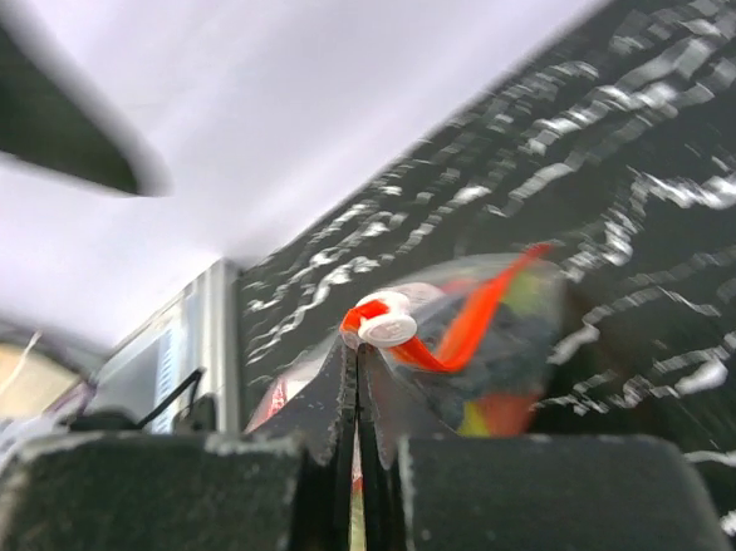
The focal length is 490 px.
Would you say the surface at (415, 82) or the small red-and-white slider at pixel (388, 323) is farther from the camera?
That's the surface at (415, 82).
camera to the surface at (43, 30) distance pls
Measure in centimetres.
I'd estimate 44.8 cm.
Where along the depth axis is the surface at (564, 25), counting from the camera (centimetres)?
Around 48.1 cm.
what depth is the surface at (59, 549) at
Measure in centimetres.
Estimated at 2.9 cm.
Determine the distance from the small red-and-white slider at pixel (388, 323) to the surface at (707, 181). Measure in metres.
They're about 0.303 m apart.
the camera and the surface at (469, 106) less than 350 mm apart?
no
